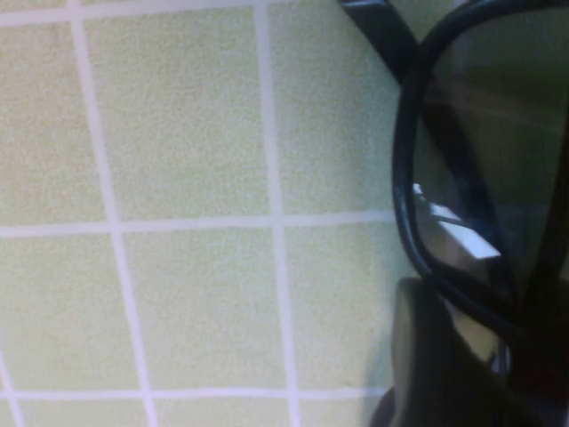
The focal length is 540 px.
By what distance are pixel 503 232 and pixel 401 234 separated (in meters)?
0.021

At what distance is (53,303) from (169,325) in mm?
30

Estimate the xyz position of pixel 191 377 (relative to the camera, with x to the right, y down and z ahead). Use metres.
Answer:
(-0.024, 0.040, 0.142)

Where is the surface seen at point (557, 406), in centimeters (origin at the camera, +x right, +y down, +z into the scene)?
(5.5, 3.6, 10.9)

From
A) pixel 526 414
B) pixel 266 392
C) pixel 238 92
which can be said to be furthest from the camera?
pixel 266 392

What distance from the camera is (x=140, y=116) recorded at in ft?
0.390

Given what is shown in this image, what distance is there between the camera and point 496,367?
12.3 centimetres

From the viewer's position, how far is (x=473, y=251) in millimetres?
117

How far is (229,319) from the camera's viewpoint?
135 mm

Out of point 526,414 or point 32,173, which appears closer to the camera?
point 526,414

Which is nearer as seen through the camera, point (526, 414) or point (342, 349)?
point (526, 414)

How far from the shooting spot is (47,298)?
138 millimetres

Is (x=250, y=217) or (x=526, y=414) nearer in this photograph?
(x=526, y=414)

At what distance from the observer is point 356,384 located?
0.138m

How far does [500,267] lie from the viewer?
116 mm

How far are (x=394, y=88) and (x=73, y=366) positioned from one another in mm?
108

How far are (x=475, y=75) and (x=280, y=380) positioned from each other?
86mm

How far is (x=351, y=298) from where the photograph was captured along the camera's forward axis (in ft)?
0.425

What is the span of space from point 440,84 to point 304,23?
3.0cm

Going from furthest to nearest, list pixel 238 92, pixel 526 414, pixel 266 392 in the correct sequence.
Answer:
pixel 266 392 → pixel 238 92 → pixel 526 414

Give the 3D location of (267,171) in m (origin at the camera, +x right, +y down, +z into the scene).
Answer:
(-0.003, -0.012, 0.120)

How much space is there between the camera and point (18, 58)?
11.7 cm
